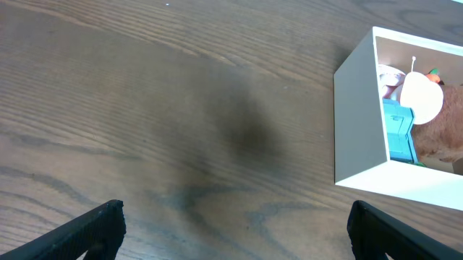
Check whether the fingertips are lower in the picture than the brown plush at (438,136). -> yes
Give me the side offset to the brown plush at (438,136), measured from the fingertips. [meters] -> right 0.26 meters
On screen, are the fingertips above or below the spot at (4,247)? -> above
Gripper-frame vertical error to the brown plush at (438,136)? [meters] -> down 0.06 meters
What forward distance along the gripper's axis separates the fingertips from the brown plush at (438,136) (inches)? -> 8 inches
